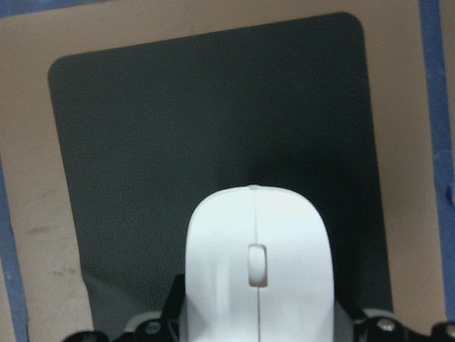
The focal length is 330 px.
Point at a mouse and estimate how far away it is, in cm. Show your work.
Location: (259, 268)
Opposite edges: (185, 263), (331, 263)
Size in pixels = 331 - 185 = 146 px
Actual size ≈ 5.7 cm
Depth = focal length * actual size / size in pixels = 330 * 5.7 / 146 = 12.9 cm
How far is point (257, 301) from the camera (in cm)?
12.8
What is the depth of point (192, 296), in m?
0.13
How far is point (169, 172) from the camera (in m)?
0.18
